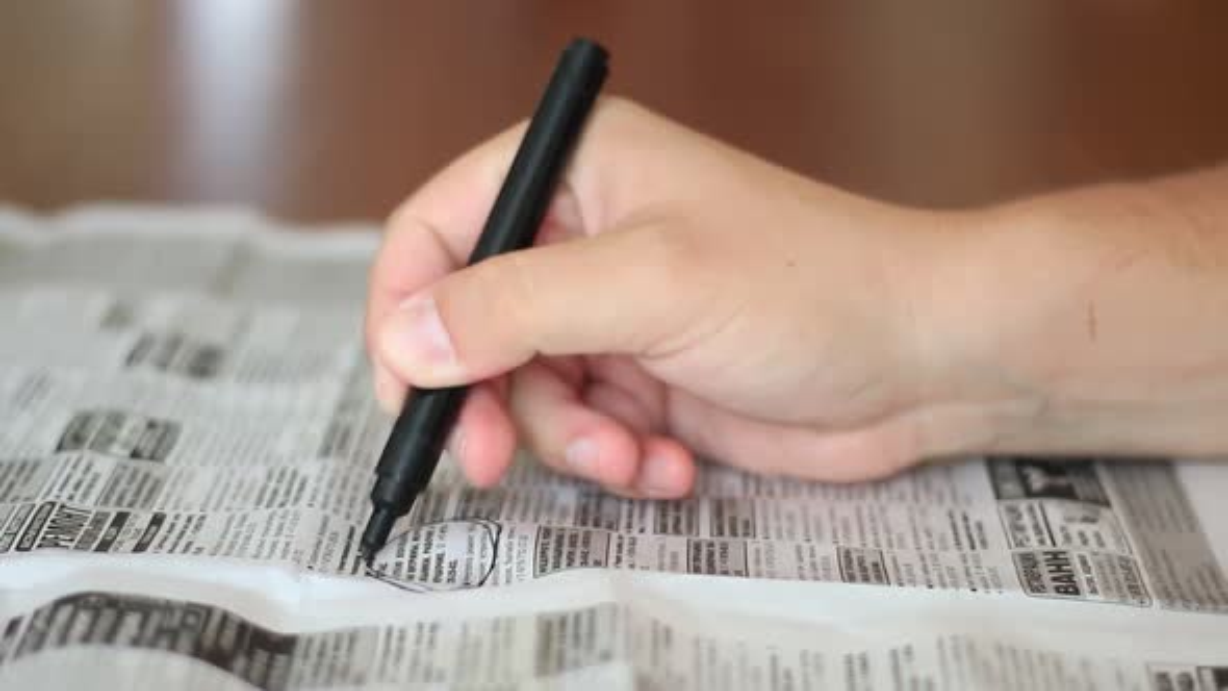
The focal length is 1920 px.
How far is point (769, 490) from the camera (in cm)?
45.0
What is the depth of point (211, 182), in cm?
58.9
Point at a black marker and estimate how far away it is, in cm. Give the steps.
Pixel: (496, 236)
Endpoints: (367, 560), (592, 44)
Size in pixels = sqrt((592 - 367)^2 + (560 - 44)^2) = 563 px
Real size: about 12.8 cm
Depth = focal length * real size / size in pixels = 1920 * 12.8 / 563 = 43.7 cm
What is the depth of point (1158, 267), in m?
0.443
